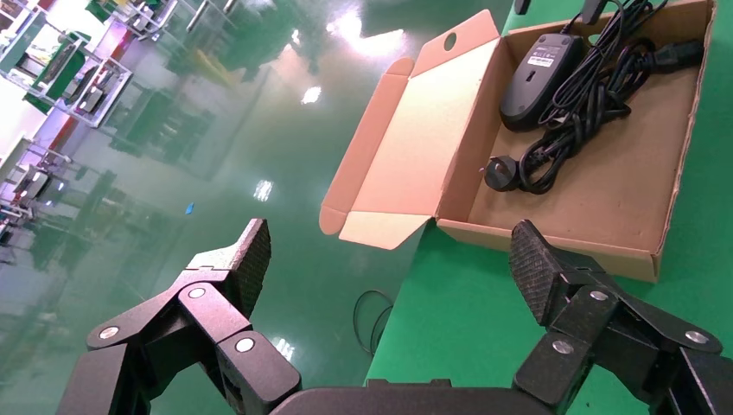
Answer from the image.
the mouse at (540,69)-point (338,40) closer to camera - the mouse at (540,69)
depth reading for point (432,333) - 14.8 inches
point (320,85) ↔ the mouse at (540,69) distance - 82.6 inches
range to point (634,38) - 14.0 inches
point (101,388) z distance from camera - 2.9 inches
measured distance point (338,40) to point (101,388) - 103.5 inches
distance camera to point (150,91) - 167.0 inches
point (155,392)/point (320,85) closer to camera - point (155,392)
